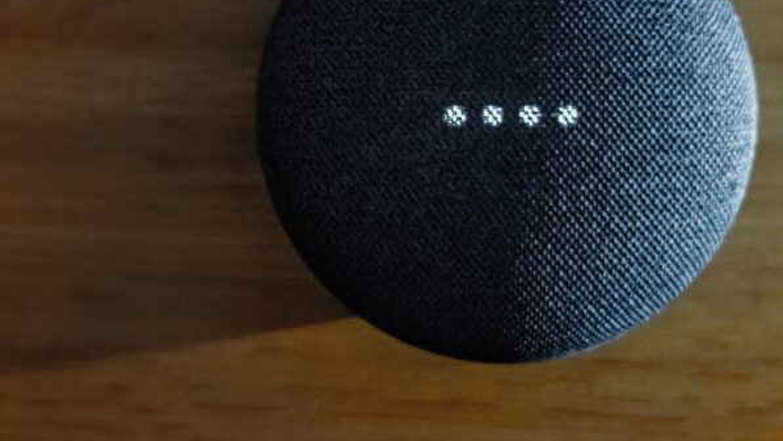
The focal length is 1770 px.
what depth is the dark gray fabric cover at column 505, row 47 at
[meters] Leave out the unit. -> 0.34
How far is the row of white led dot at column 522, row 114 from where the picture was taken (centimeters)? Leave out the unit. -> 34
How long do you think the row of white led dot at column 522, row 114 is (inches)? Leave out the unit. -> 1
